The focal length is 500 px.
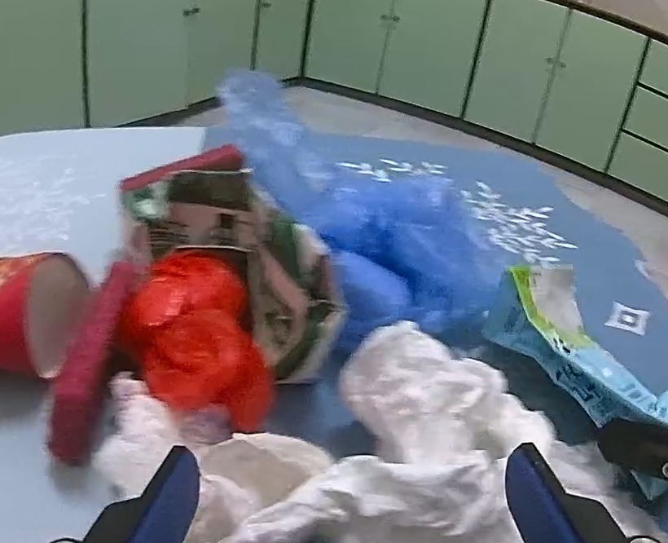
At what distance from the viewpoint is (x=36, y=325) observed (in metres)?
0.167

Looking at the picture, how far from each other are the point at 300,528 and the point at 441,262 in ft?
0.451

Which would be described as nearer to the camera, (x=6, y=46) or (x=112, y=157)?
(x=112, y=157)

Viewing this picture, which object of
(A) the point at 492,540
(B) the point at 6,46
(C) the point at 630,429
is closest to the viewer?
(A) the point at 492,540

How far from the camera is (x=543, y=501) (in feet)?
0.277

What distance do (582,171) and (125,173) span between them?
7.088 ft

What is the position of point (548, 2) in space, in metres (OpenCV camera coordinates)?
(0.907, -1.193, 1.797)

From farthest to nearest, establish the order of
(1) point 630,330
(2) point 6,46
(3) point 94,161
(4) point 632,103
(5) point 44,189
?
(4) point 632,103
(2) point 6,46
(3) point 94,161
(5) point 44,189
(1) point 630,330

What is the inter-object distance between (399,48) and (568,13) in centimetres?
83.7

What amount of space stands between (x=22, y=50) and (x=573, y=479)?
1718mm

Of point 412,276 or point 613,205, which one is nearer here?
point 412,276

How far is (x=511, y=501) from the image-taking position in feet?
0.329

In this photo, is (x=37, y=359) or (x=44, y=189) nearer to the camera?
(x=37, y=359)

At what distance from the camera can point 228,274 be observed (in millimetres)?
200

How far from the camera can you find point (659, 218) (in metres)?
1.845

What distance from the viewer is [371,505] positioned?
0.113 metres

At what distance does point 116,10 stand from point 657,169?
89.00 inches

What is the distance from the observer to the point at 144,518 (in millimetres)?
78

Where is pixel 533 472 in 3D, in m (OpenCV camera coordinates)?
(0.042, 0.041, 0.092)

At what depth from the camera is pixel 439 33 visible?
2.130 m

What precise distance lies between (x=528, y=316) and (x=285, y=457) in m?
0.128

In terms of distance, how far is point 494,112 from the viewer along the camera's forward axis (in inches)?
85.33

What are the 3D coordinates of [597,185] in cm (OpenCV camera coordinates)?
(117.5, -40.9, 200.4)
